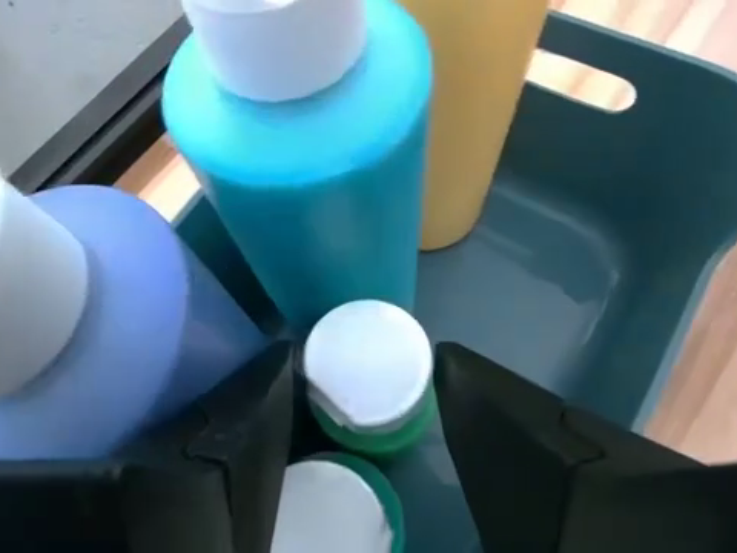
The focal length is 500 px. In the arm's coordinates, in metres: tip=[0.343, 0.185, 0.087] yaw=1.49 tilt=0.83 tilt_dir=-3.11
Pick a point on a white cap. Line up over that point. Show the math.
White cap: at (364, 364)
Spot straight below the gripper: (367, 367)
Gap right in the image ≈ 0.000 m
Gap up in the image ≈ -0.001 m
Image right, in the arm's axes = (cos(yaw), sin(yaw)) = (cos(1.49), sin(1.49)) = (0.081, 0.997)
Image up, in the arm's axes = (-sin(yaw), cos(yaw)) = (-0.997, 0.081)
Move = gap right × image right + gap up × image up = 0.000 × (0.081, 0.997) + (-0.001) × (-0.997, 0.081) = (0.001, 0.000) m
Goal = tip + move = (0.343, 0.185) + (0.001, 0.000) = (0.344, 0.185) m
Distance to move = √(0.001² + 0.000²) = 0.001 m
Lined up already (within 0.02 m)? 0.001 < 0.02, so yes
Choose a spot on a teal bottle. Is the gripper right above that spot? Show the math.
Teal bottle: at (303, 168)
Spot straight below the gripper: (367, 367)
Gap right in the image ≈ -0.006 m
Gap up in the image ≈ 0.018 m
Image right, in the arm's axes = (cos(yaw), sin(yaw)) = (cos(1.49), sin(1.49)) = (0.081, 0.997)
Image up, in the arm's axes = (-sin(yaw), cos(yaw)) = (-0.997, 0.081)
Move = gap right × image right + gap up × image up = -0.006 × (0.081, 0.997) + 0.018 × (-0.997, 0.081) = (-0.018, -0.005) m
Goal = tip + move = (0.343, 0.185) + (-0.018, -0.005) = (0.325, 0.180) m
Distance to move = √((-0.018)² + (-0.005)²) = 0.019 m
Lined up (within 0.02 m)? 0.019 < 0.02, so yes
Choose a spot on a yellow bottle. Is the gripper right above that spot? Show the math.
Yellow bottle: at (472, 108)
Spot straight below the gripper: (367, 367)
Gap right in the image ≈ 0.032 m
Gap up in the image ≈ 0.070 m
Image right, in the arm's axes = (cos(yaw), sin(yaw)) = (cos(1.49), sin(1.49)) = (0.081, 0.997)
Image up, in the arm's axes = (-sin(yaw), cos(yaw)) = (-0.997, 0.081)
Move = gap right × image right + gap up × image up = 0.032 × (0.081, 0.997) + 0.070 × (-0.997, 0.081) = (-0.067, 0.038) m
Goal = tip + move = (0.343, 0.185) + (-0.067, 0.038) = (0.276, 0.223) m
Distance to move = √((-0.067)² + 0.038²) = 0.077 m
Lined up (within 0.02 m)? 0.077 ≥ 0.02, so no
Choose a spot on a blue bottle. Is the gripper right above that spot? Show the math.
Blue bottle: at (57, 331)
Spot straight below the gripper: (367, 367)
Gap right in the image ≈ -0.033 m
Gap up in the image ≈ -0.013 m, after correcting for the viewing angle (in raw pixels, the point is above the landing spot)
Image right, in the arm's axes = (cos(yaw), sin(yaw)) = (cos(1.49), sin(1.49)) = (0.081, 0.997)
Image up, in the arm's axes = (-sin(yaw), cos(yaw)) = (-0.997, 0.081)
Move = gap right × image right + gap up × image up = -0.033 × (0.081, 0.997) + (-0.013) × (-0.997, 0.081) = (0.010, -0.034) m
Goal = tip + move = (0.343, 0.185) + (0.010, -0.034) = (0.353, 0.151) m
Distance to move = √(0.010² + (-0.034)²) = 0.035 m
Lined up (within 0.02 m)? 0.035 ≥ 0.02, so no
